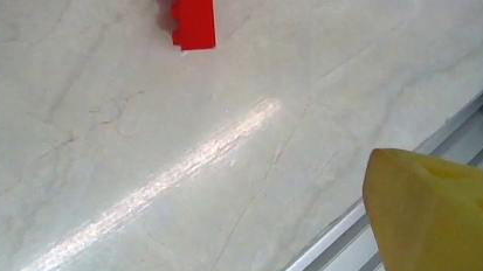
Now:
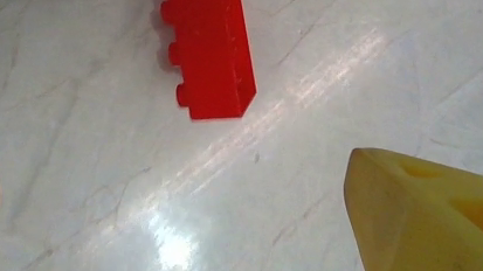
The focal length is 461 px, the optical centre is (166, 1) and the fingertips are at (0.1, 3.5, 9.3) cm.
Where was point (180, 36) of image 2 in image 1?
out of view
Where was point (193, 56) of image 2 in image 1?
[188, 11]
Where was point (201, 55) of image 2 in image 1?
[193, 10]
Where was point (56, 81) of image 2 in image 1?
[92, 23]
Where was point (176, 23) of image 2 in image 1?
out of view
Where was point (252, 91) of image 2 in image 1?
[214, 45]
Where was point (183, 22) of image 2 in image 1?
out of view
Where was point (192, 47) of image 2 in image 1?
[187, 5]
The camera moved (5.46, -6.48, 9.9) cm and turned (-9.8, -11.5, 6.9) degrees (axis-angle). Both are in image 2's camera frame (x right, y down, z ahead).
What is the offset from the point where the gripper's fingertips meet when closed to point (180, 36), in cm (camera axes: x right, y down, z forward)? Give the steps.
Same point in image 1: out of view, so can't triangulate
Depth by eye ≈ 16.4 cm
Right of the camera = (x − centre x) × depth ÷ focal length = (180 − 166) × 16.4 ÷ 461 = 0.5 cm
Down from the camera = (y − centre y) × depth ÷ focal length = (36 − 1) × 16.4 ÷ 461 = 1.2 cm
Offset = (right, down, depth) − fingertips = (0.5, 1.2, 16.4) − (0.1, 3.5, 9.3) = (0.4, -2.3, 7.1) cm
If I closed now, would that point be between the fingertips? no
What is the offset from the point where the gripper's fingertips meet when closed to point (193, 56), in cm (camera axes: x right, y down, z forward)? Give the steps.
Same point in image 1: (188, 11)
Lens distortion: small
Without the rotation = (188, 11) rotated by (9.8, 11.5, -6.9) degrees = (280, -78)
Shift in y = -78 − 56 = -134 px
Pixels from centre = -78 − 1 = -79 px
Depth = (focal length × move down − pixels from centre × move ahead) ÷ shift = (461 × (-6.48) − (-79) × 9.9) ÷ (-134) = (-2987.28 − (-782.1)) ÷ (-134) = -2205.18 ÷ (-134) = 16.5 cm
Right of the camera = (x − centre x) × depth ÷ focal length = (193 − 166) × 16.5 ÷ 461 = 1.0 cm
Down from the camera = (y − centre y) × depth ÷ focal length = (56 − 1) × 16.5 ÷ 461 = 2.0 cm
Offset = (right, down, depth) − fingertips = (1.0, 2.0, 16.5) − (0.1, 3.5, 9.3) = (0.9, -1.5, 7.2) cm
If I closed now, would that point be between the fingertips? no
